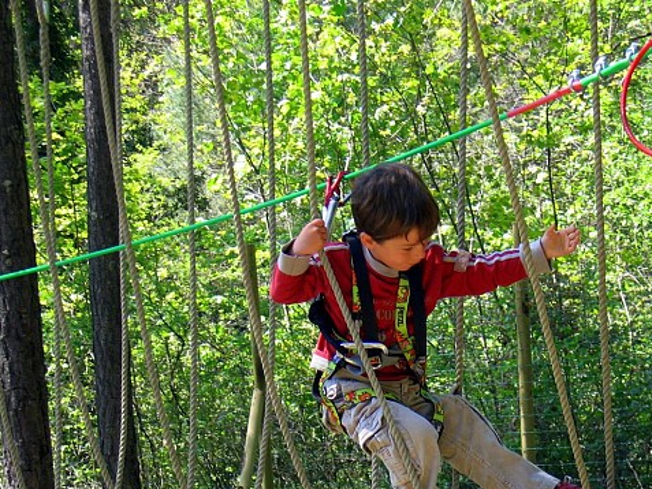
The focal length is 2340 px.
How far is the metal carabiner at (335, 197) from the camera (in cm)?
535.5
